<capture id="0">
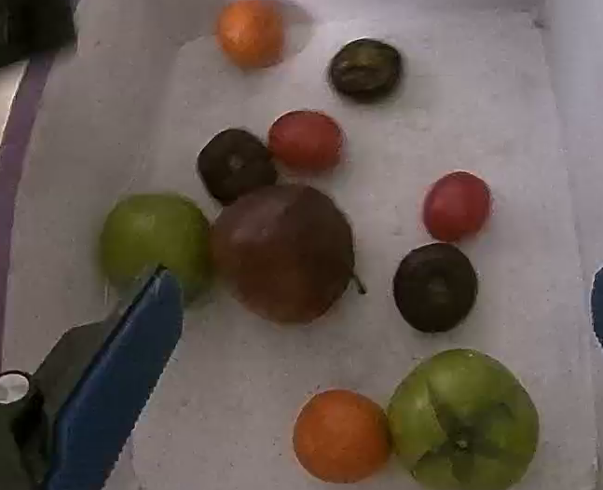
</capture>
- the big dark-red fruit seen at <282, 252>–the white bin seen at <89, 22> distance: 16.2 centimeters
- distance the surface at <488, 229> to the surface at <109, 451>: 24.3 centimeters
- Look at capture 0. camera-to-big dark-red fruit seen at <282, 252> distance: 25.5 centimeters
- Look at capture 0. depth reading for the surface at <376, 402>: 28.2 centimeters
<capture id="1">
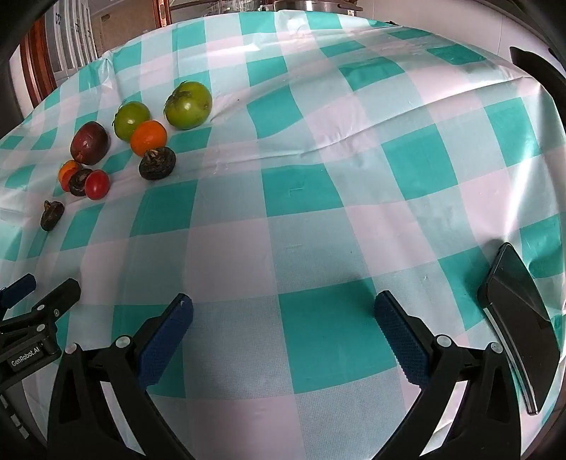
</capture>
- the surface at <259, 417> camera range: 7.8 centimeters
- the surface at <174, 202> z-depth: 16.2 centimeters
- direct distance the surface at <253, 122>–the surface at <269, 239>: 15.1 centimeters
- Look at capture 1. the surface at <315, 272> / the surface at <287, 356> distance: 5.0 centimeters
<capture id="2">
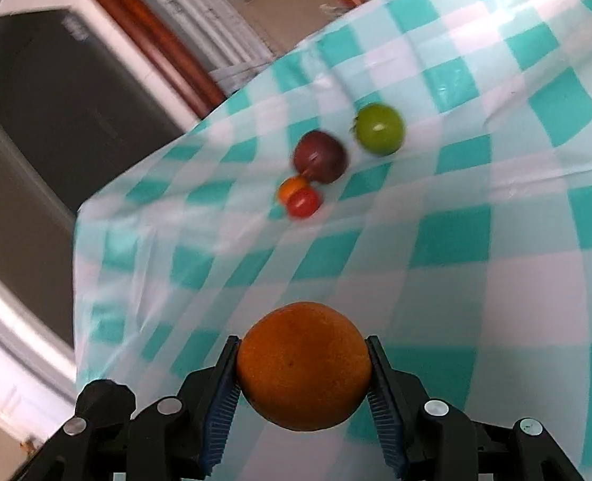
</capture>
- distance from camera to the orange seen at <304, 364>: 8.8 centimeters
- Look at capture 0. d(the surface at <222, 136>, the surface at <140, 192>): 6.8 centimeters
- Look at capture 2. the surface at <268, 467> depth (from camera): 14.3 centimeters
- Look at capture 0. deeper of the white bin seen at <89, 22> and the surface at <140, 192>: the surface at <140, 192>
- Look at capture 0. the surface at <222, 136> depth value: 31.2 centimeters
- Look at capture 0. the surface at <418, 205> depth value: 30.0 centimeters
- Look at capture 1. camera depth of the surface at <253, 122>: 21.8 centimeters
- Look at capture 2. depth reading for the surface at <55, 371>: 110.7 centimeters
